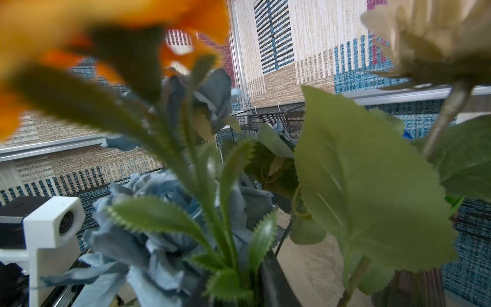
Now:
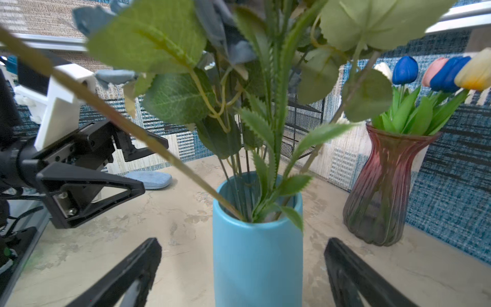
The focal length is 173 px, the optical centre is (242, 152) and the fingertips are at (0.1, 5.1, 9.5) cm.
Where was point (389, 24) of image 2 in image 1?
[374, 241]
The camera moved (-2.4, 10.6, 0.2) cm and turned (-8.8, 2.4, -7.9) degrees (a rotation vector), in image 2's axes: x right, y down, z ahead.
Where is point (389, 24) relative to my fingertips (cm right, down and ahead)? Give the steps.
Match in image 1: (374, 241)
Lens distortion: small
Corrected for the turn = (374, 241) rotated by (8.8, -2.4, 7.9) degrees = (344, 223)
Parallax in y = 223 - 24 = 199 px
Pixels from centre = 223 - 152 = 71 px
Depth = (focal length · move down - pixels from centre · move ahead) / parallax = (173 · 10.6 - 71 · 0.2) / 199 = (1833.8 - 14.2) / 199 = 1819.6 / 199 = 9.1 cm
Right of the camera ≈ 7.8 cm
Down from the camera ≈ -6.3 cm
From the fingertips = (right, down, depth) - fingertips = (7.8, -6.3, 9.1) - (0.1, 5.1, 9.5) = (7.7, -11.4, -0.4) cm
Between the fingers? no
